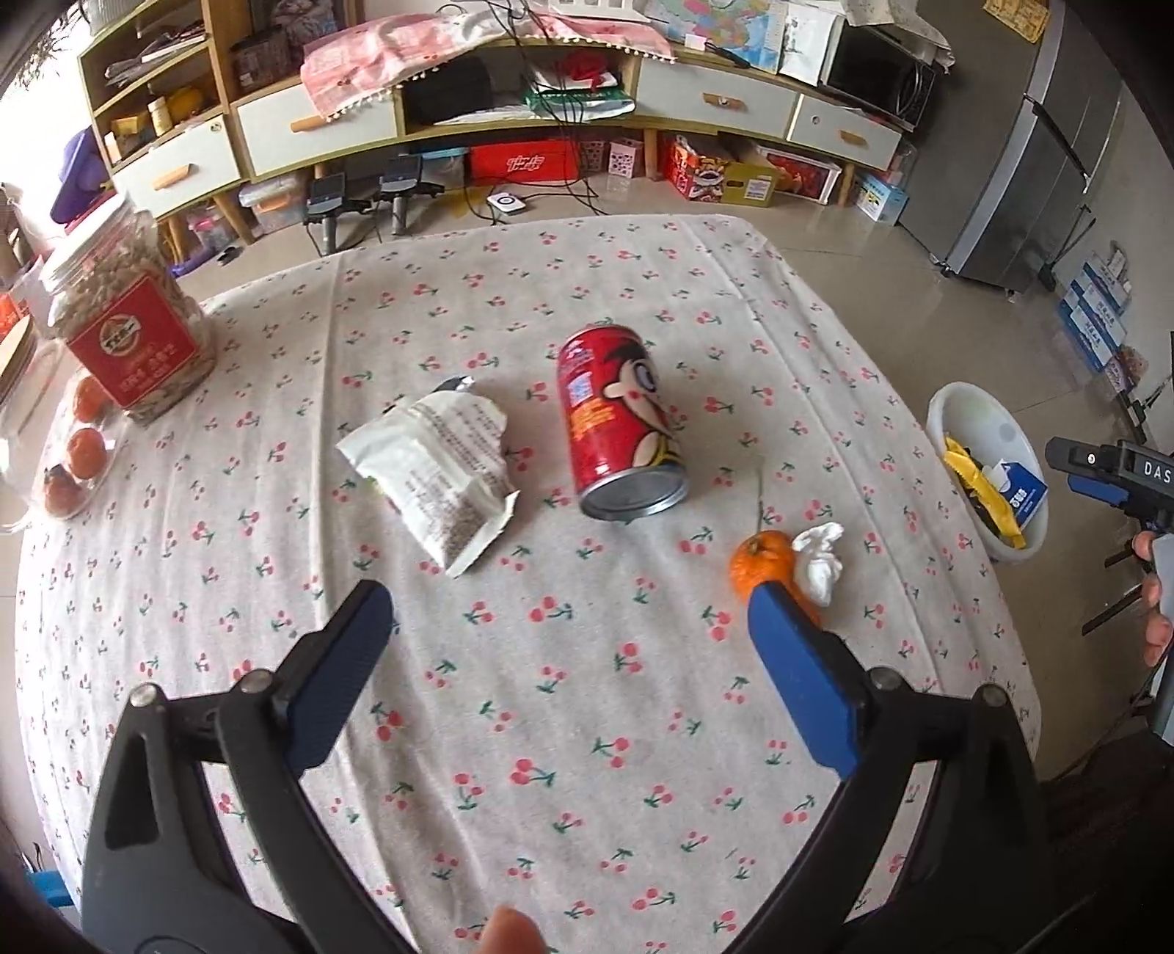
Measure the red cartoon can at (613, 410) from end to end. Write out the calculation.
Actual size ≈ 9.6 cm
Endpoints: (594, 327), (639, 517)
Apparent size = √((639 - 594)² + (517 - 327)²) = 195 px
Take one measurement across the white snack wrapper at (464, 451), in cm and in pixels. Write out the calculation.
Actual size ≈ 7.1 cm
Endpoints: (398, 509), (505, 416)
Apparent size = √((505 - 398)² + (509 - 416)²) = 142 px
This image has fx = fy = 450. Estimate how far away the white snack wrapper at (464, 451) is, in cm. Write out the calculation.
Depth = focal length × actual size / apparent size = 450 × 7.1 / 142 = 22.5 cm
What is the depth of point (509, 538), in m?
0.213
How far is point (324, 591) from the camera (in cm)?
18.4
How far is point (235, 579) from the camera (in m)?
0.182
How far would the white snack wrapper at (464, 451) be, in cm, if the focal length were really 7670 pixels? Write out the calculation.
Depth = focal length × actual size / apparent size = 7670 × 7.1 / 142 = 383.5 cm
